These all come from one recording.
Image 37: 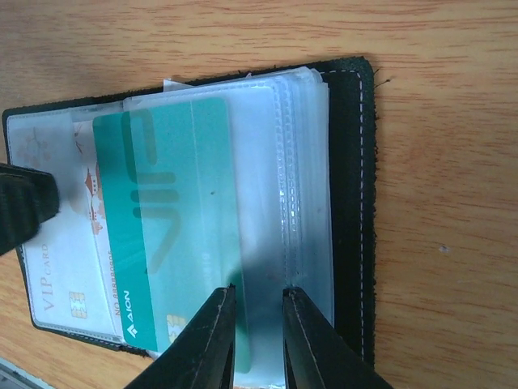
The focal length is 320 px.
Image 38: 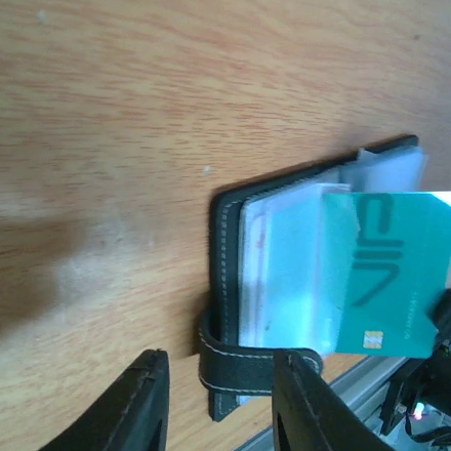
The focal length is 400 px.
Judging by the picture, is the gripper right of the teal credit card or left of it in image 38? Left.
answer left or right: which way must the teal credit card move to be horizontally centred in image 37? Right.
